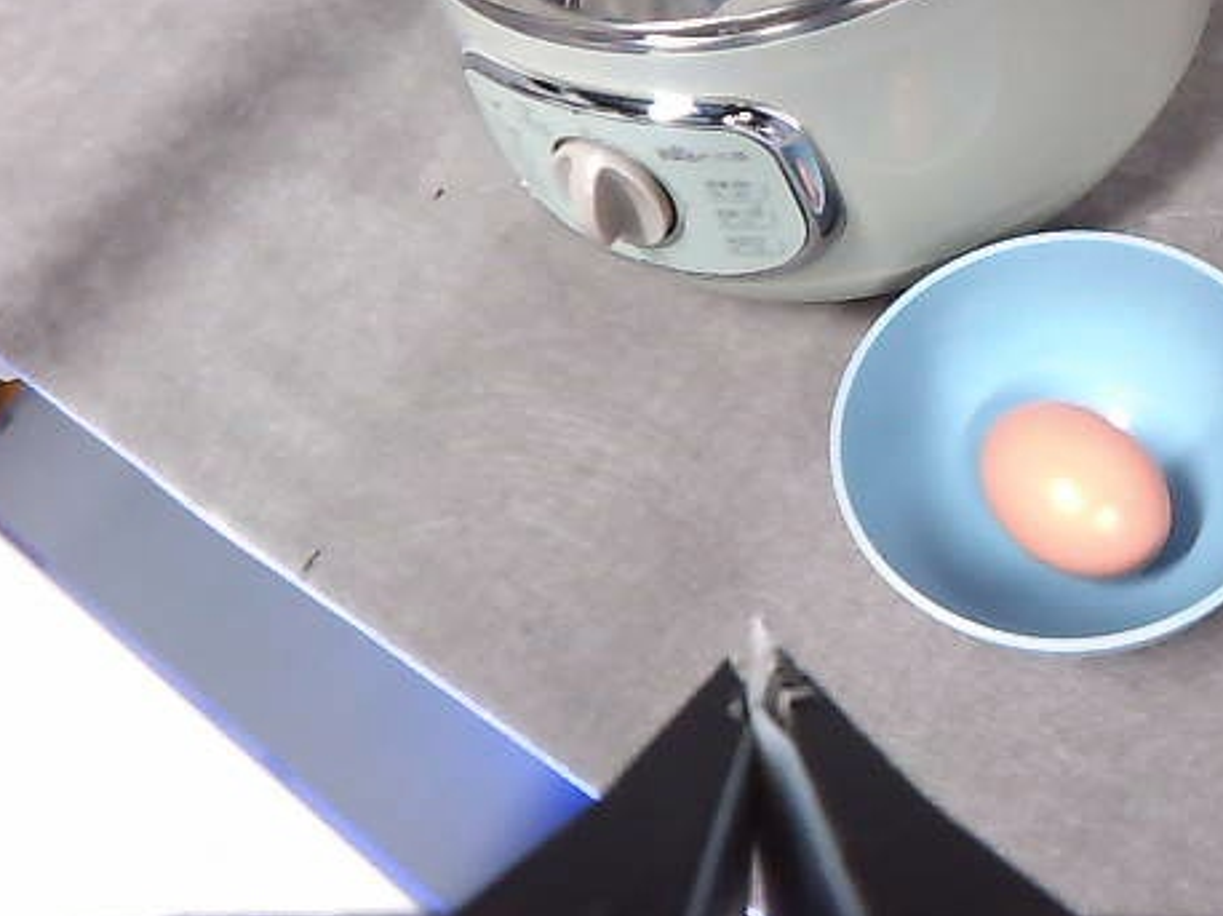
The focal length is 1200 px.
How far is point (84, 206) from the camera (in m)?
0.540
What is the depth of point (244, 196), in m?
0.517
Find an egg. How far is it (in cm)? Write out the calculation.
Location: (1074, 490)
Endpoints: (988, 432), (1159, 546)
Size in pixels = √((1159 - 988)² + (546 - 432)²) = 206 px
Physical size ≈ 5.6 cm
Distance from the camera = focal length · physical size / size in pixels = 1200 · 5.6 / 206 = 32.6 cm
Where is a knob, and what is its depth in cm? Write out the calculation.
Location: (618, 204)
Endpoints: (555, 169), (674, 229)
Size in pixels = √((674 - 555)² + (229 - 169)²) = 133 px
Physical size ≈ 3.9 cm
Distance from the camera = focal length · physical size / size in pixels = 1200 · 3.9 / 133 = 35.2 cm
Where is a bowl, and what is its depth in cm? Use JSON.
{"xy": [1122, 324], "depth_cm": 35.0}
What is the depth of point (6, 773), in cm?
42.5
